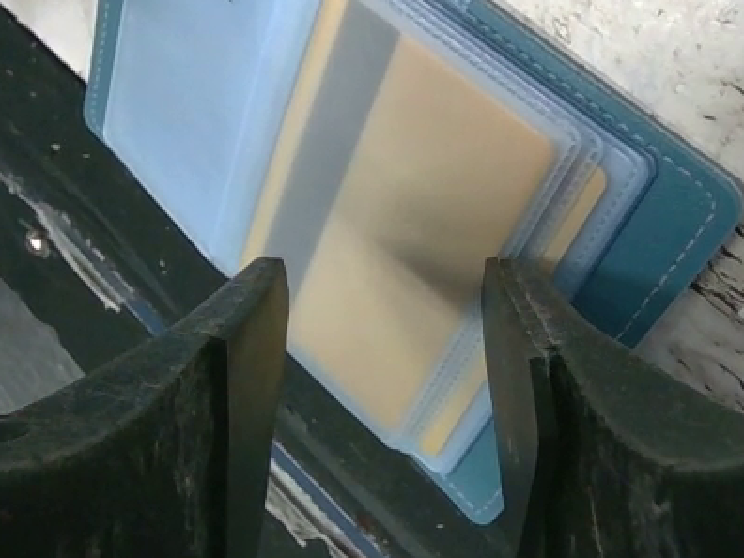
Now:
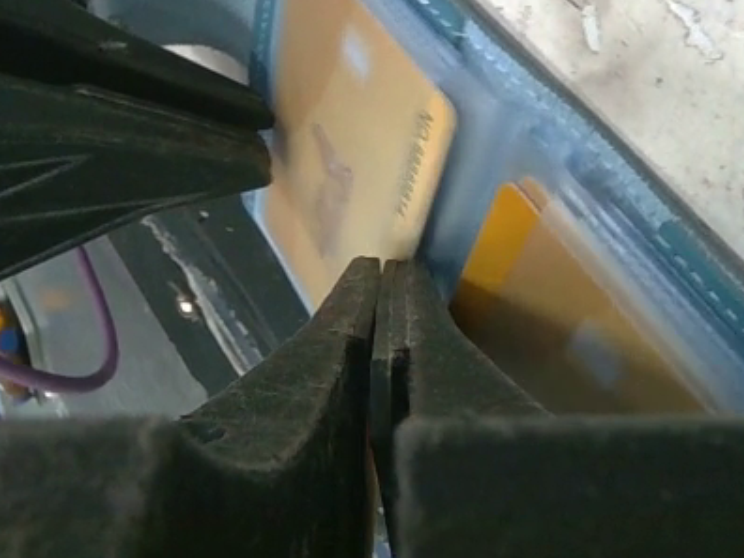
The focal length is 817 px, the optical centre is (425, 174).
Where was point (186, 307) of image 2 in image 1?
[37, 243]
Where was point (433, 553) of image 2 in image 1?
on the gripper
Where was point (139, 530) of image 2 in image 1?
on the gripper
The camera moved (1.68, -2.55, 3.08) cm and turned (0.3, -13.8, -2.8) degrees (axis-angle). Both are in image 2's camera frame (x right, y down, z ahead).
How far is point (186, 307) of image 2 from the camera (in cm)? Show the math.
Same point in image 1: (37, 243)
Lens distortion: small
Without the rotation = (37, 243) rotated by (-0.3, 13.8, 2.8) degrees = (254, 229)
Disparity in y = 229 - 307 = -78 px
Pixels from centre = 229 - 174 = 55 px
Depth = (focal length * move down - pixels from centre * move ahead) / disparity = (817 * (-2.55) - 55 * 3.08) / (-78) = (-2083.35 - 169.4) / (-78) = -2252.75 / (-78) = 28.9 cm
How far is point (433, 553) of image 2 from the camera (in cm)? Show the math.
Same point in image 1: it moves with the camera, so can't triangulate
Depth by eye ≈ 3.1 cm
